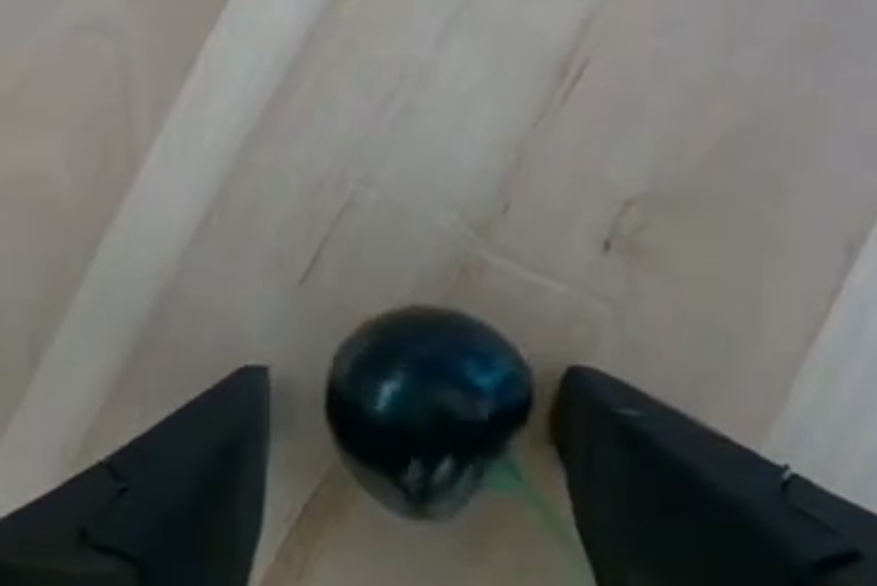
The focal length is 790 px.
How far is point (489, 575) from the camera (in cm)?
10.9
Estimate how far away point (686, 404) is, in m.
0.108
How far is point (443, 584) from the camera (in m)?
0.109
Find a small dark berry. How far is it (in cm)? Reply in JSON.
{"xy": [431, 407], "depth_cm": 9.3}
